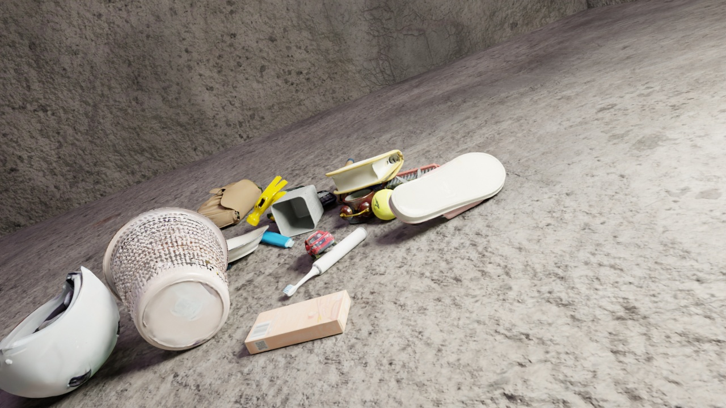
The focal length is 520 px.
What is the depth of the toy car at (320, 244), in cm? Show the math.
Opposite edges: (307, 252), (331, 234)
Actual size parallel to the image plane ~ 6.0 cm
Apparent size = sqrt((331 - 307)**2 + (252 - 234)**2) = 30 px
Distance from the camera = focal length * actual size / apparent size = 520 * 6.0 / 30 = 104.0 cm
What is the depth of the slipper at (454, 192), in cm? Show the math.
Opposite edges: (395, 216), (502, 164)
Actual size parallel to the image plane ~ 23.2 cm
Apparent size = sqrt((502 - 395)**2 + (216 - 164)**2) = 119 px
Distance from the camera = focal length * actual size / apparent size = 520 * 23.2 / 119 = 101.4 cm
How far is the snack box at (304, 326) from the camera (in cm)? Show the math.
Opposite edges: (245, 340), (349, 312)
Actual size parallel to the image plane ~ 16.8 cm
Apparent size = sqrt((349 - 245)**2 + (340 - 312)**2) = 108 px
Distance from the camera = focal length * actual size / apparent size = 520 * 16.8 / 108 = 80.9 cm
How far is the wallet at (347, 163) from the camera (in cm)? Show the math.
Opposite edges: (350, 158), (339, 202)
Actual size parallel to the image plane ~ 11.9 cm
Apparent size = sqrt((350 - 339)**2 + (202 - 158)**2) = 45 px
Distance from the camera = focal length * actual size / apparent size = 520 * 11.9 / 45 = 137.5 cm
